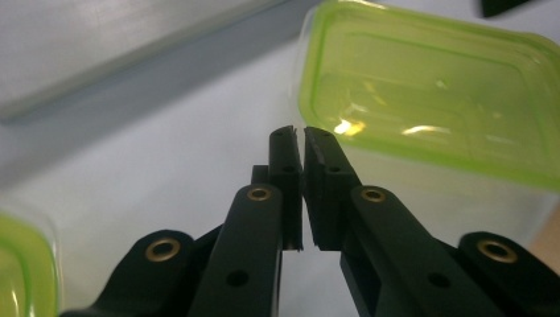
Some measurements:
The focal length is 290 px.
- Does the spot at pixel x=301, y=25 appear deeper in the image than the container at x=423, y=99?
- Yes
